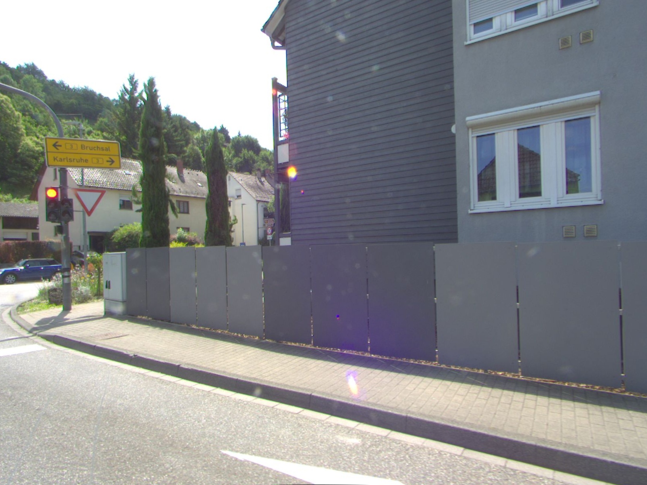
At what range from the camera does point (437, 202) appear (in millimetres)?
8000

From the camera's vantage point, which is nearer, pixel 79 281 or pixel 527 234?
pixel 527 234

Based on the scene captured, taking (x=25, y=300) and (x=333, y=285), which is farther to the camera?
(x=25, y=300)

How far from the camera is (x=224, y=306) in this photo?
22.1 ft

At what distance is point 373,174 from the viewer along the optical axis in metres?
8.76

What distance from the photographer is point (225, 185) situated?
12463 millimetres

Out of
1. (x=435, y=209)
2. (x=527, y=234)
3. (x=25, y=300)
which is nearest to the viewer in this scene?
(x=527, y=234)

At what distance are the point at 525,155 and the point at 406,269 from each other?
3.02 metres

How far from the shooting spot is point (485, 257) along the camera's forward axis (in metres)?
4.54

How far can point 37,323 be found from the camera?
8424mm

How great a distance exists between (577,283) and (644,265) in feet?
1.84

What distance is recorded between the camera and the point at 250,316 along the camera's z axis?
635 centimetres

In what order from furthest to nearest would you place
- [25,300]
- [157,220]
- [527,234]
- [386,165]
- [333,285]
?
1. [25,300]
2. [157,220]
3. [386,165]
4. [527,234]
5. [333,285]

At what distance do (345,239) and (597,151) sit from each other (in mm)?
4972

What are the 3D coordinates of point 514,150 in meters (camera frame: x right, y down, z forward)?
(2.96, -1.37, 6.22)

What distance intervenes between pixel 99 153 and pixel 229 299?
695cm

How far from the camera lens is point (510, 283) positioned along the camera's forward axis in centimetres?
442

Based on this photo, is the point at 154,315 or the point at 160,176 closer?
the point at 154,315

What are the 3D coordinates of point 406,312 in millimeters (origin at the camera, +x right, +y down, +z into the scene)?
(1045, 846, 4997)

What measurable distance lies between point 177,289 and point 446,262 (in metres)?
5.18

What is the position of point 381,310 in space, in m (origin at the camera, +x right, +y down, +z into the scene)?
(0.76, 0.85, 5.18)

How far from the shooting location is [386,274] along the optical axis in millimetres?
5147

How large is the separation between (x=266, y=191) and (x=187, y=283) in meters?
49.2
